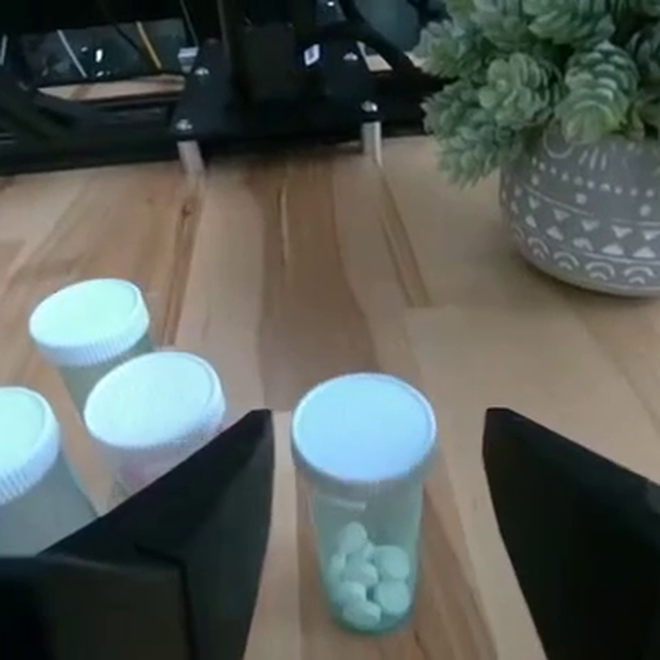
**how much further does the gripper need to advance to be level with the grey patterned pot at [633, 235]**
About 9.8 centimeters, forward only.

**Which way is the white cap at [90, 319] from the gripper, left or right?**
I'd say left.

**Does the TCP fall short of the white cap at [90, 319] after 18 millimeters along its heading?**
yep

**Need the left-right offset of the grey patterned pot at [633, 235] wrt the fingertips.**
8.8 centimeters to the right or so.

